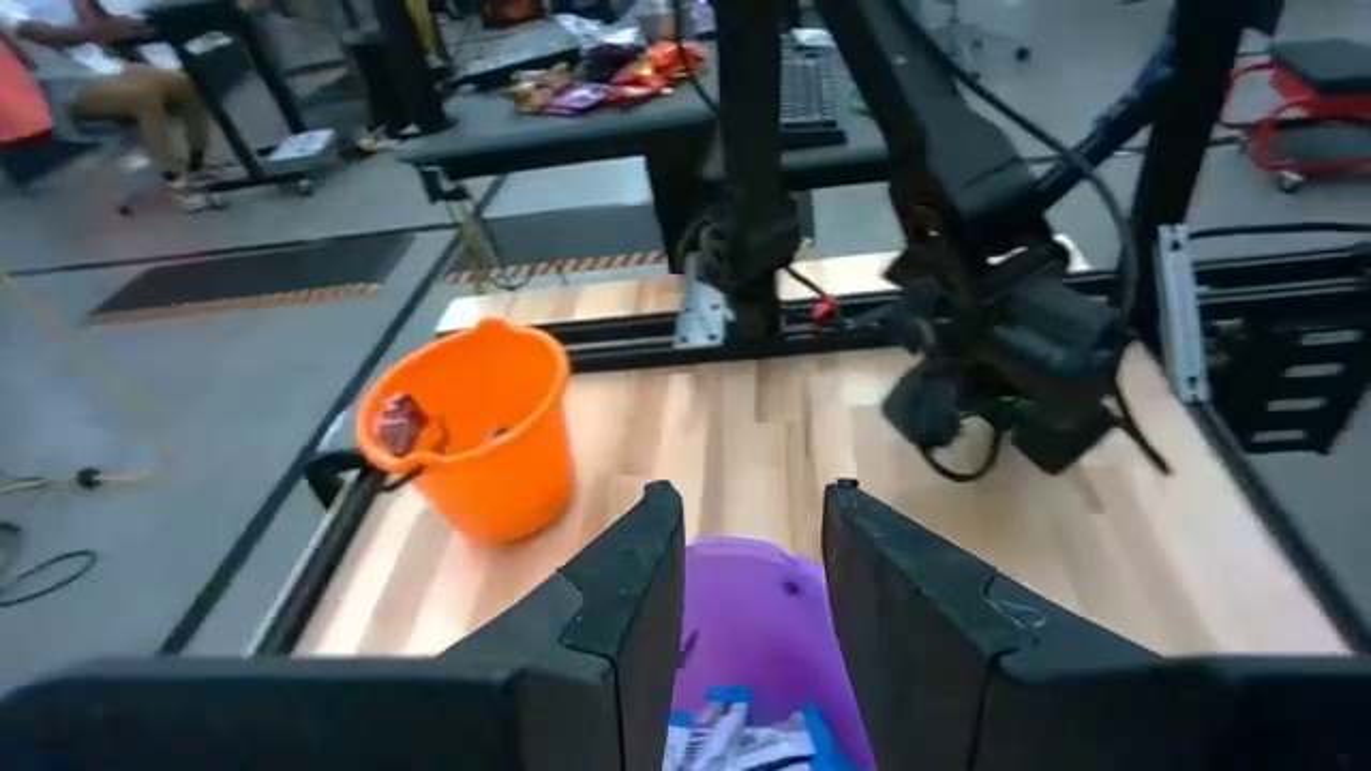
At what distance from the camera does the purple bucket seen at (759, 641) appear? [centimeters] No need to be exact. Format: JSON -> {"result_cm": 43}
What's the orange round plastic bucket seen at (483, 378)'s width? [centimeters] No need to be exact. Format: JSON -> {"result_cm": 16}
